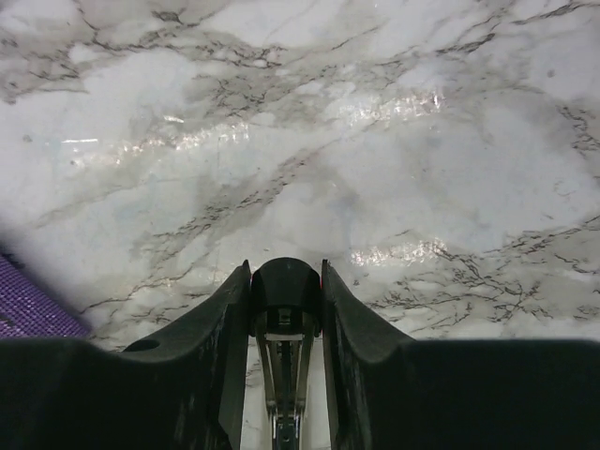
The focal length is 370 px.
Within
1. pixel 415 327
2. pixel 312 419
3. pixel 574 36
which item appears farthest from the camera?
pixel 312 419

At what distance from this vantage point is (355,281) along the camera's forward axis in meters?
0.232

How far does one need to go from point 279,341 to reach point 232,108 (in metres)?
0.130

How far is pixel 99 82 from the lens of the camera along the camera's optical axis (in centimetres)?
20.2

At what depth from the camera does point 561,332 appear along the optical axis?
9.38 inches

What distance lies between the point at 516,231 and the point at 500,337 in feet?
0.239

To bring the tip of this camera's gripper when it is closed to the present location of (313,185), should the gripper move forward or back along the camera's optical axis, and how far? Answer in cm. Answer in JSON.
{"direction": "forward", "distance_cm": 6.6}

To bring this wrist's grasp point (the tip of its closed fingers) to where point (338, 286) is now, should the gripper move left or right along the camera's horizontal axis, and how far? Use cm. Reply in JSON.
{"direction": "right", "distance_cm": 1.8}

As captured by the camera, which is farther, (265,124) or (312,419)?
(312,419)

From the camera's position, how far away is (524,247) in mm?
223

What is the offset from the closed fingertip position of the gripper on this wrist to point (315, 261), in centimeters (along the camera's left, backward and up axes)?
(-1.4, -8.0, -0.2)

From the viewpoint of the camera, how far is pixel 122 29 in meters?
0.194

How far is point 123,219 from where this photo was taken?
0.224 meters

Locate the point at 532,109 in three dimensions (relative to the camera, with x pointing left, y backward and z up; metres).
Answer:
(-0.127, -0.201, 0.065)

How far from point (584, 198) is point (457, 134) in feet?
0.284

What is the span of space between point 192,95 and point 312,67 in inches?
2.67

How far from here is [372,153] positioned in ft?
0.687

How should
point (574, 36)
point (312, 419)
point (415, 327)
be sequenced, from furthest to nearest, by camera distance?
point (312, 419) > point (415, 327) > point (574, 36)

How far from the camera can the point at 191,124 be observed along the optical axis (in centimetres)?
20.7

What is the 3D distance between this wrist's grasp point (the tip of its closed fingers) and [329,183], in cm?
8.3

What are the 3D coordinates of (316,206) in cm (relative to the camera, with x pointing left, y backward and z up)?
(-0.8, -21.9, 1.2)

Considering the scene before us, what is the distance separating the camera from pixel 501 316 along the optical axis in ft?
0.775

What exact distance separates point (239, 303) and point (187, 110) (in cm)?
13.0

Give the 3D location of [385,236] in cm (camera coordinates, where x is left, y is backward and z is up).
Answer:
(-5.0, -22.3, -0.6)

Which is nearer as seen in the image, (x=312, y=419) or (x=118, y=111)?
(x=118, y=111)

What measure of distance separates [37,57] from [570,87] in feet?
0.953
